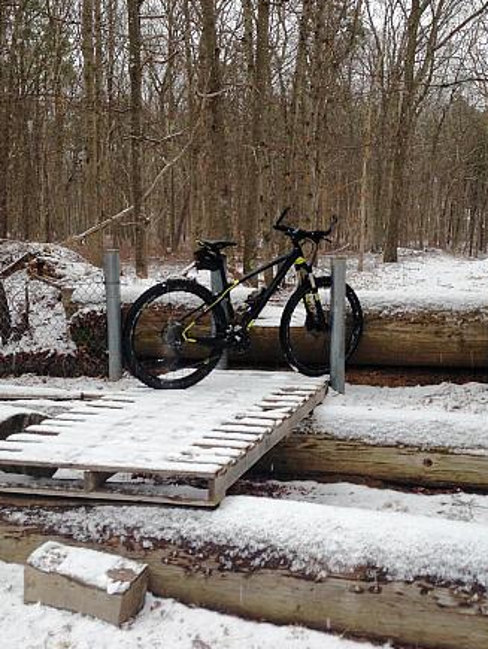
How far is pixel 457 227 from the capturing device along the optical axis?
42973 millimetres

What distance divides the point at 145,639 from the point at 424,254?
30.7m

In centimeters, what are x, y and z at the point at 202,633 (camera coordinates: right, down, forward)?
(-19, 139, 315)

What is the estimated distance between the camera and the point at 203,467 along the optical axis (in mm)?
3566

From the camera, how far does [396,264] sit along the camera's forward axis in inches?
931

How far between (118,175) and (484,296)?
25517mm

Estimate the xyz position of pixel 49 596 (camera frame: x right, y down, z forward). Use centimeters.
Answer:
(-92, 128, 332)

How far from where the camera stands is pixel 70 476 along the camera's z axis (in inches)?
174

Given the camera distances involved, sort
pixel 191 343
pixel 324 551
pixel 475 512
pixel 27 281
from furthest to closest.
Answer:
pixel 27 281 → pixel 191 343 → pixel 475 512 → pixel 324 551

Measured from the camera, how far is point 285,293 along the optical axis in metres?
11.0

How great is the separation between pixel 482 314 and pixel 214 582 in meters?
4.32

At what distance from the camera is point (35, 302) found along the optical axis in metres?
9.61

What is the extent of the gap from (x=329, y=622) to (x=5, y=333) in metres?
7.07

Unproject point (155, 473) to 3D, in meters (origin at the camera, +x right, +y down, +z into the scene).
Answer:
(-0.46, 0.78, 3.65)

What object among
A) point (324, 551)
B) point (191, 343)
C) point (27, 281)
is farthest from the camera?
point (27, 281)

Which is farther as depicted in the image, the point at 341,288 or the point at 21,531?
the point at 341,288

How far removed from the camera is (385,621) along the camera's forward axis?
10.1ft

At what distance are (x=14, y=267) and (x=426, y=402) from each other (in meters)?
7.14

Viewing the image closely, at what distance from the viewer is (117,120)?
22832mm

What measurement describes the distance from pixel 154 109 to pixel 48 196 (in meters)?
9.66

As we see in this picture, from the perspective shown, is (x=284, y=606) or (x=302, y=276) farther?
(x=302, y=276)

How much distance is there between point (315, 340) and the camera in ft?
22.6

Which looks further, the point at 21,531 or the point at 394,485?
the point at 394,485
